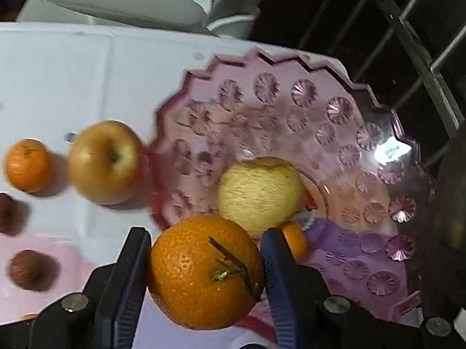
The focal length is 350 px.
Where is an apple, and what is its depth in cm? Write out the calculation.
Pixel: (106, 153)
Edge pixels: (105, 121), (105, 205)
Size in pixels = 205 − 121 = 84 px
True size ≈ 6.5 cm
Distance from the camera = focal length × true size ÷ size in pixels = 350 × 6.5 ÷ 84 = 27.1 cm
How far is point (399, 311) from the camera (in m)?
0.218
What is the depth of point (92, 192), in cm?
25.6
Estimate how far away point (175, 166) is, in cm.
26.7
